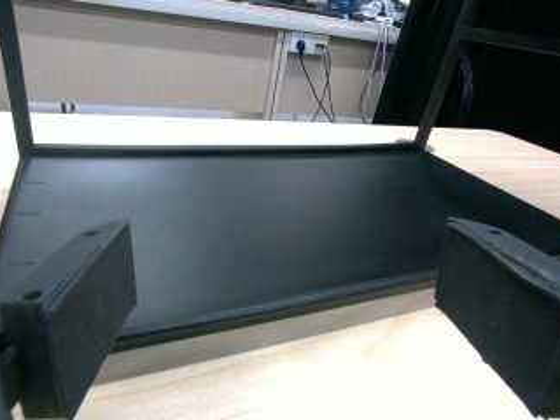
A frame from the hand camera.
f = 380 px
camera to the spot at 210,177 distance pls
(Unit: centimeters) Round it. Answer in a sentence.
The depth is 17 centimetres.
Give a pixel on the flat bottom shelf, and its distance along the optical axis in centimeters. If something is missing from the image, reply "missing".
235,210, 15 centimetres
